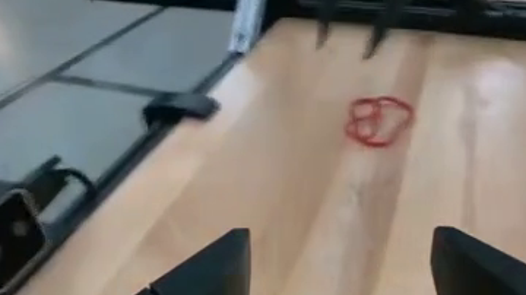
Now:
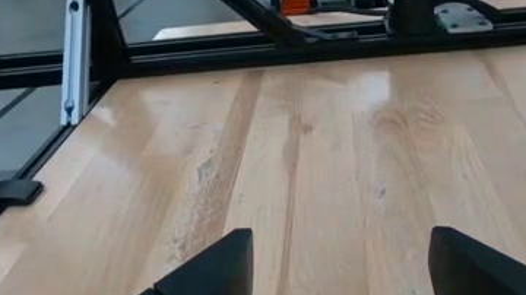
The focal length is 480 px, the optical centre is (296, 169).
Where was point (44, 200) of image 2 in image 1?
[219, 119]
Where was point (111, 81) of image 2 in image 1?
[277, 16]
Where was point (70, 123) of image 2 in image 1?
[239, 50]
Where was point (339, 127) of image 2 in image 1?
[521, 111]
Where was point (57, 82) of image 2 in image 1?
[225, 8]
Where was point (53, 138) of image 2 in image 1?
[224, 61]
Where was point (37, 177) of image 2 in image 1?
[211, 95]
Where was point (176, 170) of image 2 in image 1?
[347, 118]
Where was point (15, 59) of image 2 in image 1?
out of view
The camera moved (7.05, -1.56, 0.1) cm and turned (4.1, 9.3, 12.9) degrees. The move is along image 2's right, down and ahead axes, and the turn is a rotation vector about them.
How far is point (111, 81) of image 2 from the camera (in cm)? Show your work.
Match in image 1: (277, 16)
Lens distortion: small
Without the rotation = (277, 16) rotated by (-4.1, -9.3, -12.9) degrees = (169, 66)
Parallax in x = 169 - 111 = 58 px
Pixels from centre = 169 - 296 = -127 px
Depth = (focal length × move right - pixels from centre × move ahead) / parallax = (480 × 7.05 - (-127) × 0.1) / 58 = (3384 - (-12.7)) / 58 = 3396.7 / 58 = 58.6 cm
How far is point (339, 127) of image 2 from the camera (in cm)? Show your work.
Match in image 1: (521, 111)
Lens distortion: small
Without the rotation = (521, 111) rotated by (-4.1, -9.3, -12.9) degrees = (418, 111)
Parallax in x = 418 - 339 = 79 px
Pixels from centre = 418 - 296 = 122 px
Depth = (focal length × move right - pixels from centre × move ahead) / parallax = (480 × 7.05 - 122 × 0.1) / 79 = (3384 - 12.2) / 79 = 3371.8 / 79 = 42.7 cm
